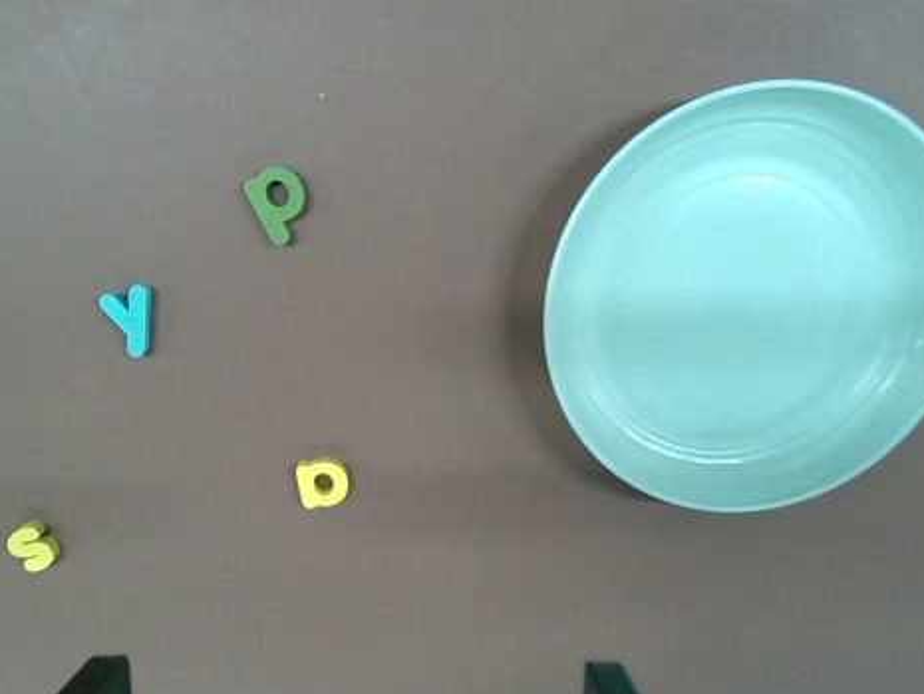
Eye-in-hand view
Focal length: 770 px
I'm curious how wide the green plate at (762, 295) is. Report lengths in inches.
Roughly 8 inches
Compute the depth of the green plate at (762, 295) in camera coordinates. Report lengths in inches.
Roughly 14 inches
